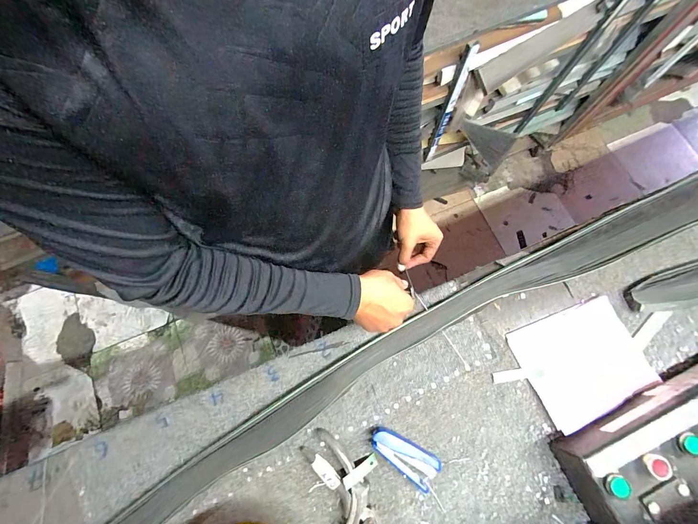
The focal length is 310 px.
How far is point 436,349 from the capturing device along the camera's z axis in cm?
55.7

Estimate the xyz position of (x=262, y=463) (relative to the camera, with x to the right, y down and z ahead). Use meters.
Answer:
(-0.141, 0.328, 0.513)

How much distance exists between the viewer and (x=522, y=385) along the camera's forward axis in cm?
53.7

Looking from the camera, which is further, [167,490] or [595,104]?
[595,104]

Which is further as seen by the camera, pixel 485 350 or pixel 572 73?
pixel 572 73

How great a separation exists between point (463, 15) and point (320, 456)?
0.838 metres

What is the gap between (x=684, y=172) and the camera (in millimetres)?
1409

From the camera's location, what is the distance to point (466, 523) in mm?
486

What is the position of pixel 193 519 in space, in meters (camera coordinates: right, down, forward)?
(-0.244, 0.403, 0.494)

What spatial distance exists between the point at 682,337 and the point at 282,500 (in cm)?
73.6

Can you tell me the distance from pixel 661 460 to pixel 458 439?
0.261 metres

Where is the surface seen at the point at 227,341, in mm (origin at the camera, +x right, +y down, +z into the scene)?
(-566, 370, 1465)

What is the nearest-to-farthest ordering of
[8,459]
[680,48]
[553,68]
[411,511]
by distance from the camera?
[411,511] < [553,68] < [680,48] < [8,459]

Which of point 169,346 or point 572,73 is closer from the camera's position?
point 572,73

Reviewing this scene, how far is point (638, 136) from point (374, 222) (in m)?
1.678

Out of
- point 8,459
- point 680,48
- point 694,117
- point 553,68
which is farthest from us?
point 694,117

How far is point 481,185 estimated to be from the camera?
1579 mm

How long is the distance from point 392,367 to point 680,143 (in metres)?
1.949

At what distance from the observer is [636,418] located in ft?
1.523

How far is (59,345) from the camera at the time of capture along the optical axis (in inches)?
58.63

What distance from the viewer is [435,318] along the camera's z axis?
1.839 ft

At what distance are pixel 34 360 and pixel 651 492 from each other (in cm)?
215.1

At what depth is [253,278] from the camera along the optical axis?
0.389 meters
